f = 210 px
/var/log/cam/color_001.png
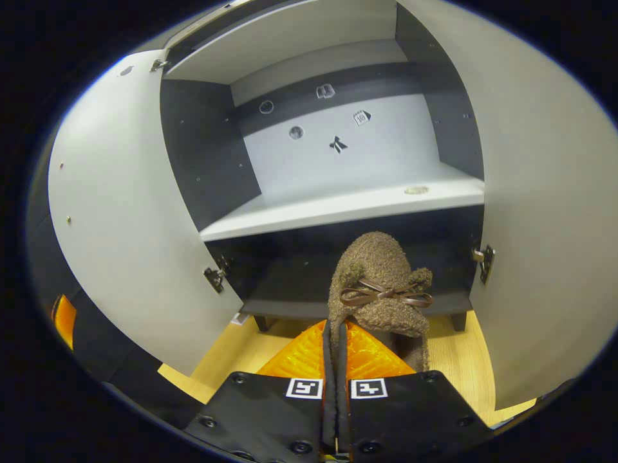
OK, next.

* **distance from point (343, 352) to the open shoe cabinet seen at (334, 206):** 23.9 cm
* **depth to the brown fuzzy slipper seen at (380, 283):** 13.5 cm
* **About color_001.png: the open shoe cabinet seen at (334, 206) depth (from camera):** 29.9 cm
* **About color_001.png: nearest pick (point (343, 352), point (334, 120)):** Point (343, 352)
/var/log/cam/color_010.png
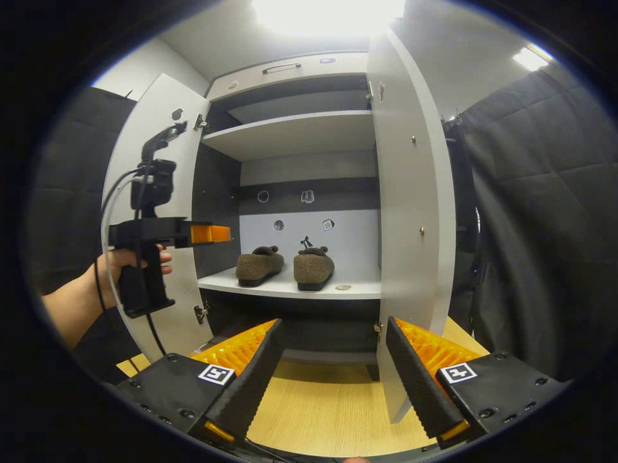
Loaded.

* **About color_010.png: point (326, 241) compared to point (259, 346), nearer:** Point (259, 346)
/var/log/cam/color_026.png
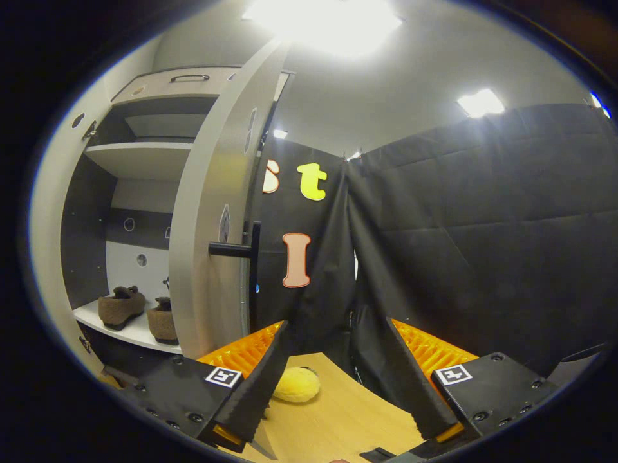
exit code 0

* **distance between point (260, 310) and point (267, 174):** 89.3 cm
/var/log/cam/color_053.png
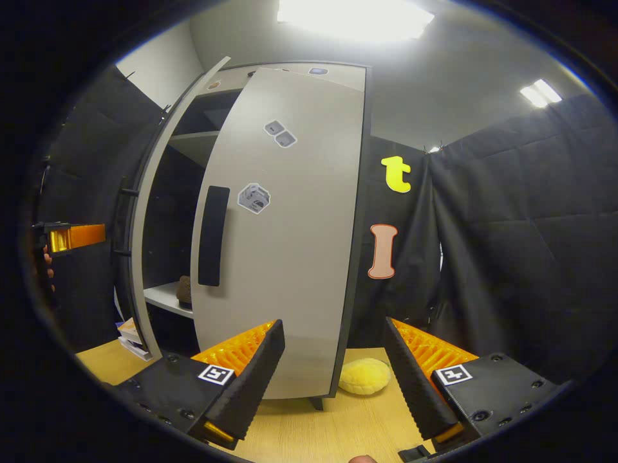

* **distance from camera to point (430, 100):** 85.6 cm
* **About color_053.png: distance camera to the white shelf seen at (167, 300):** 40.3 cm
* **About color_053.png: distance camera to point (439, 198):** 104.4 cm
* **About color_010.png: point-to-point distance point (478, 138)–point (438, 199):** 120.0 cm
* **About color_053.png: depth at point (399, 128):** 115.2 cm
